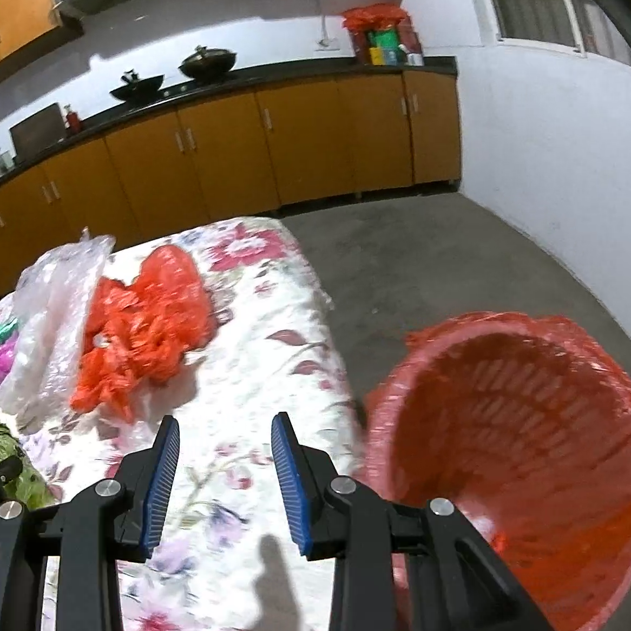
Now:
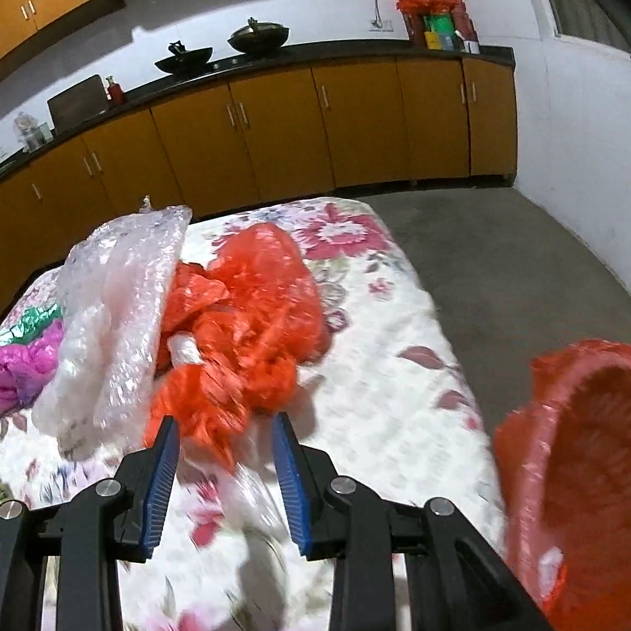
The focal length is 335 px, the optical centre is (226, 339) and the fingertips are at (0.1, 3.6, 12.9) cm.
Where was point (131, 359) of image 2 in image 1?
[64, 348]
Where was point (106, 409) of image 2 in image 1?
[47, 385]
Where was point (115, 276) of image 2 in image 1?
[57, 292]
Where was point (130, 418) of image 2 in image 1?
[63, 391]
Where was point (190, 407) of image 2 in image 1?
[99, 376]
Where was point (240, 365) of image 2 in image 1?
[133, 346]
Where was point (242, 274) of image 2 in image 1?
[150, 286]
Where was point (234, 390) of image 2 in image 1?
[122, 359]
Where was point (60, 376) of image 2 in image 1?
[15, 365]
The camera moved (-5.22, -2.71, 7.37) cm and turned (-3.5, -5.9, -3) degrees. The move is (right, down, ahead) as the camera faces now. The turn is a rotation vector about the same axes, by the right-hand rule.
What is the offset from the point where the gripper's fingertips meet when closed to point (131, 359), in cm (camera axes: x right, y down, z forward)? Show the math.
In image 1: (64, 348)
Lens distortion: large, but it has little effect on this depth
Corrected for the turn = (64, 348) rotated by (3.5, 5.9, 3) degrees = (105, 320)
Disparity in y = 320 - 359 = -39 px
Pixels from centre = 320 - 339 = -19 px
Depth = (focal length * move down - pixels from centre * move ahead) / disparity = (335 * (-2.71) - (-19) * 7.37) / (-39) = (-907.85 - (-140.03)) / (-39) = -767.82 / (-39) = 19.7 cm
Right of the camera = (x - centre x) * depth / focal length = (131 - 226) * 19.7 / 335 = -5.6 cm
Down from the camera = (y - centre y) * depth / focal length = (359 - 339) * 19.7 / 335 = 1.2 cm
Offset = (right, down, depth) - fingertips = (-5.6, 1.2, 19.7) - (0.1, 3.6, 12.9) = (-5.7, -2.4, 6.8) cm
Between the fingers? no
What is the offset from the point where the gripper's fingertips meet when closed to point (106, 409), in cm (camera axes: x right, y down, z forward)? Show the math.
In image 1: (47, 385)
Lens distortion: large, but it has little effect on this depth
Corrected for the turn = (47, 385) rotated by (3.5, 5.9, 3) degrees = (89, 355)
Disparity in y = 355 - 409 = -54 px
Pixels from centre = 355 - 339 = 16 px
Depth = (focal length * move down - pixels from centre * move ahead) / disparity = (335 * (-2.71) - 16 * 7.37) / (-54) = (-907.85 - 117.92) / (-54) = -1025.77 / (-54) = 19.0 cm
Right of the camera ≈ -7.3 cm
Down from the camera ≈ 4.3 cm
Offset = (right, down, depth) - fingertips = (-7.3, 4.3, 19.0) - (0.1, 3.6, 12.9) = (-7.4, 0.7, 6.1) cm
Between the fingers? no
